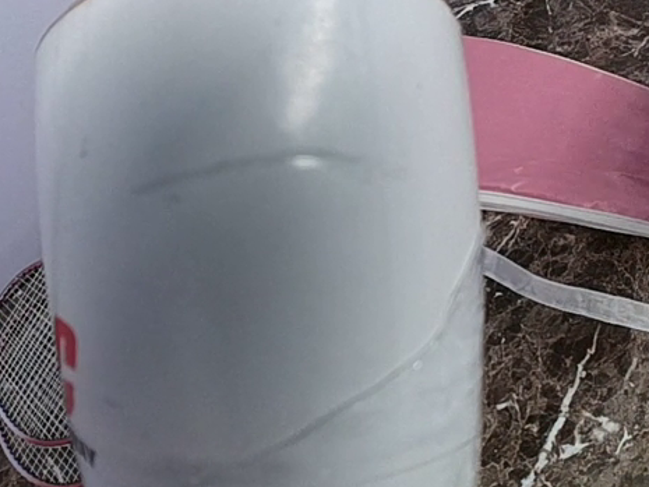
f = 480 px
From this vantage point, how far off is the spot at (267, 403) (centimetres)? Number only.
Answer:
4.7
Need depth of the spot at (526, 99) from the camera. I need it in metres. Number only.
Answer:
0.406
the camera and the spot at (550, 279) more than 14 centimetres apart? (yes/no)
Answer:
Yes
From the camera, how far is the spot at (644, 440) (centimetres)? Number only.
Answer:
24.2
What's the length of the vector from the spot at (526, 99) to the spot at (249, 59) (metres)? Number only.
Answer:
0.428
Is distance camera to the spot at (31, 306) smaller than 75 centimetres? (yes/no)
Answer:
Yes
